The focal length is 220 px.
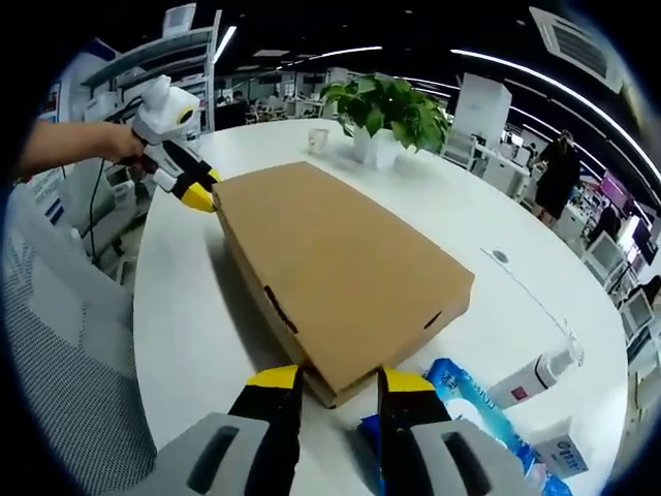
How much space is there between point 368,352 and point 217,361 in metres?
0.160

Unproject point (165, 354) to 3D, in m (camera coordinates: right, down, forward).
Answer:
(-0.188, 0.096, 0.166)

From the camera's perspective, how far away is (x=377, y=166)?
2.005 ft

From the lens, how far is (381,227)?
0.189 m

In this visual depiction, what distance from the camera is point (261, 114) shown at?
13.506 ft

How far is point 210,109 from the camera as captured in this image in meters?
1.278

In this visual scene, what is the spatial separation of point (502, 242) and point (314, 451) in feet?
1.733

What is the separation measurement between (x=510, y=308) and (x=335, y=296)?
0.309m

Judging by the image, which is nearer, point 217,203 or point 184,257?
point 217,203

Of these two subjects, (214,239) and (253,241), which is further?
(214,239)

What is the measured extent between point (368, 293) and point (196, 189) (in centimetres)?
23.5

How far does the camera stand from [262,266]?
14.6 centimetres

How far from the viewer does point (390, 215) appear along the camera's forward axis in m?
0.204

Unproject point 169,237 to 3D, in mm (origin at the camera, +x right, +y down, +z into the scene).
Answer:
(-300, -52, 298)

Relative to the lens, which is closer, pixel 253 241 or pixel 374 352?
pixel 374 352

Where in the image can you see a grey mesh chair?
(62, 350)

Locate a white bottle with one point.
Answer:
[543, 374]

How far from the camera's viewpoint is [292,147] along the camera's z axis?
0.709 m

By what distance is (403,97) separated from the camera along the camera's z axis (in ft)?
1.405
